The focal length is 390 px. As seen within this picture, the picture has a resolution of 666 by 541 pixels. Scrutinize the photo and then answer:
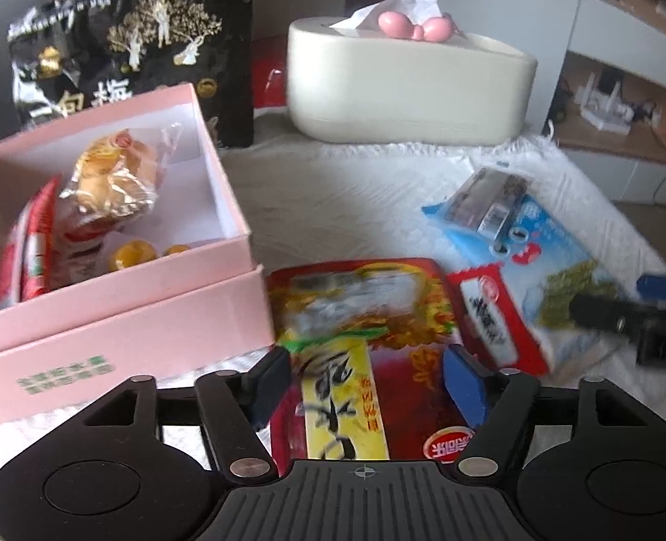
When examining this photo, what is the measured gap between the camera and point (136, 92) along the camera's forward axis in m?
0.272

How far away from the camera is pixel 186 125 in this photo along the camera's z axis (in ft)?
0.859

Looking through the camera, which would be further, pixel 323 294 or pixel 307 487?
pixel 323 294

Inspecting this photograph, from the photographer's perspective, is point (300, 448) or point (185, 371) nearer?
point (300, 448)

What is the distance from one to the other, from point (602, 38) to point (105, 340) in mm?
1291

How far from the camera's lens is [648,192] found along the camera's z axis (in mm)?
1215

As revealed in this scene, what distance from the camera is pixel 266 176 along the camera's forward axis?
11.14 inches

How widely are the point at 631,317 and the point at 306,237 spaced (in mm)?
186

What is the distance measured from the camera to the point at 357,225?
248mm

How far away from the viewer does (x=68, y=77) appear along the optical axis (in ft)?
0.810

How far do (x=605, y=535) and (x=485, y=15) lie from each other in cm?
102.7

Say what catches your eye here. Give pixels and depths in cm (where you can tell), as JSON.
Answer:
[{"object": "clear-wrapped golden bun", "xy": [108, 174]}, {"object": "open pink cardboard box", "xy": [165, 303], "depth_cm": 13.4}]

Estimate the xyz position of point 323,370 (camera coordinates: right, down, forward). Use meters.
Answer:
(-0.004, 0.043, 0.162)

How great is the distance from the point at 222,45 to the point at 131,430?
0.980 feet

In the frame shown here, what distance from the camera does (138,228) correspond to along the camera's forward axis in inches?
8.97

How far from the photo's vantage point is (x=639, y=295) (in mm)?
211

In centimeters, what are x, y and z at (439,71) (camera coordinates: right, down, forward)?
(8.5, -16.4, 28.0)

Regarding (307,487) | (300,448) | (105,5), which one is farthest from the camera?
(105,5)
